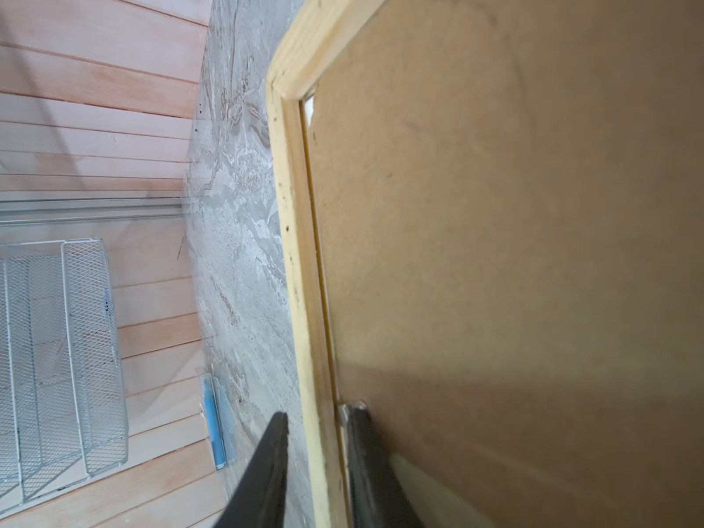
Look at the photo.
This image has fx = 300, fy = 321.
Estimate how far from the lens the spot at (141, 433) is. 521 mm
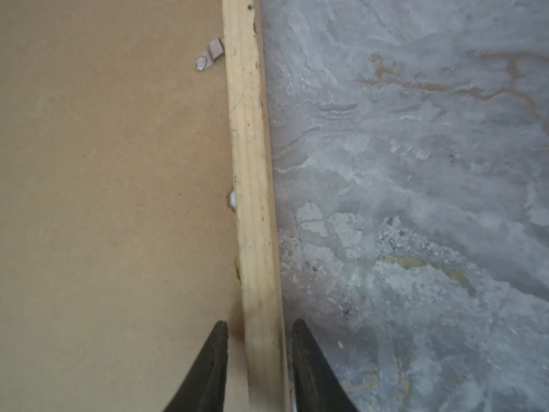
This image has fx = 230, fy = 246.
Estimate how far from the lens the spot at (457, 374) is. 102 mm
